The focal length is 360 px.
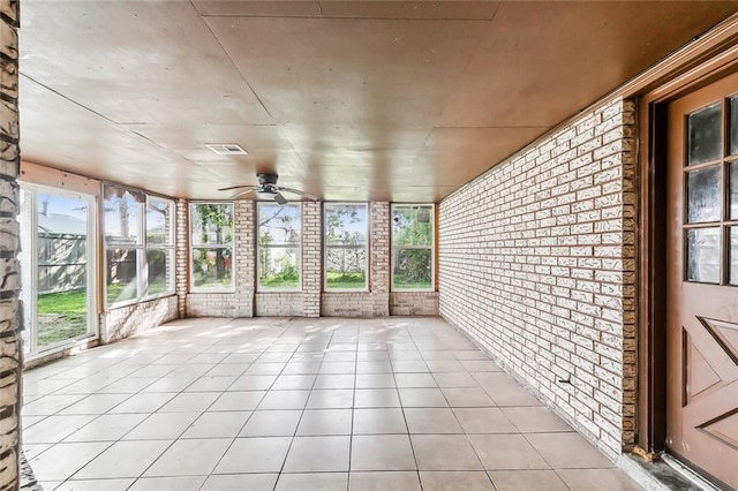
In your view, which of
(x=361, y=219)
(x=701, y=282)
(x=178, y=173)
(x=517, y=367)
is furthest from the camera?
(x=361, y=219)

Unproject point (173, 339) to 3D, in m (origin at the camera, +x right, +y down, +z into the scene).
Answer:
(-3.09, 1.49, 5.71)

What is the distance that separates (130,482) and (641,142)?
386cm

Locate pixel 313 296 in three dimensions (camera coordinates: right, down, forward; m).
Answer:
(-1.16, 1.06, 7.48)

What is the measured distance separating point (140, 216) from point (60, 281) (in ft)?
6.22

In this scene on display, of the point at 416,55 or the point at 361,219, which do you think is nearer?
the point at 416,55

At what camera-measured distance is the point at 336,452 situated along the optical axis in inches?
99.5

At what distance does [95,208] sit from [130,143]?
2605 mm

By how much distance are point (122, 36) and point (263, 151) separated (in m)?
1.97

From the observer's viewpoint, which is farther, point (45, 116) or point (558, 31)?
point (45, 116)

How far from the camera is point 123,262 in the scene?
603 centimetres

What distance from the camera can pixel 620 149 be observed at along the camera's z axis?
92.4 inches

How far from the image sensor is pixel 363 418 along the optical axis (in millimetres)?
2996

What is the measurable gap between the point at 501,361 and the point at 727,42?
3.46 metres

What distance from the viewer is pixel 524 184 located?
3.70m

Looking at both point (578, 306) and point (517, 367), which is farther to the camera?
point (517, 367)

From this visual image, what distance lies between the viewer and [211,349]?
5.11 meters

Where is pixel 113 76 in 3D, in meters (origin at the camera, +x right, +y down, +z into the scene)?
(-1.51, -1.00, 2.13)

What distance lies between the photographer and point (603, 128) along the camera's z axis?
98.3 inches

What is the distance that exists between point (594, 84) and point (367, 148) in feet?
6.33

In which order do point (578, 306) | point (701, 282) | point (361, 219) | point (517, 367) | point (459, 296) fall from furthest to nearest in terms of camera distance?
1. point (361, 219)
2. point (459, 296)
3. point (517, 367)
4. point (578, 306)
5. point (701, 282)

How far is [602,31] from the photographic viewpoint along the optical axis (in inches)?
66.9

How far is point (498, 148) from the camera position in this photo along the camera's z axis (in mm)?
3670
